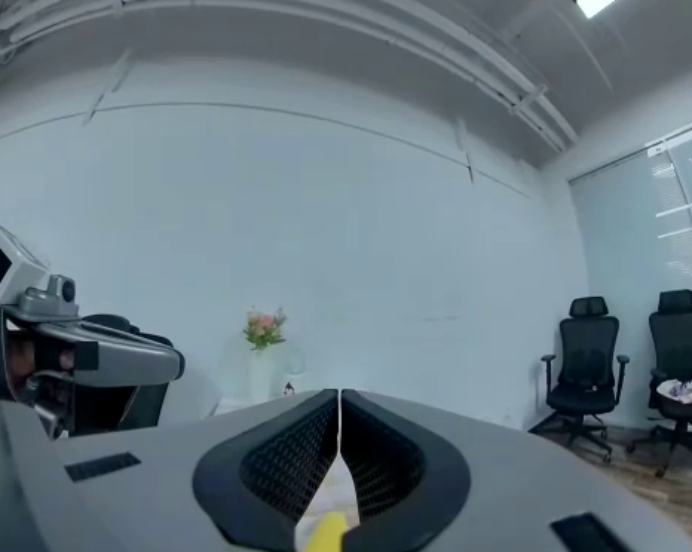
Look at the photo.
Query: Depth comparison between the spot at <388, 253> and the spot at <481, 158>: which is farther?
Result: The spot at <481, 158>.
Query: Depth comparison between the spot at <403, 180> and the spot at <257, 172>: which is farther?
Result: The spot at <403, 180>.
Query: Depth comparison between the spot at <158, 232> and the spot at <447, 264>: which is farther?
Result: The spot at <447, 264>.
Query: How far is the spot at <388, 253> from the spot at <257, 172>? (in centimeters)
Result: Around 71.8 cm.
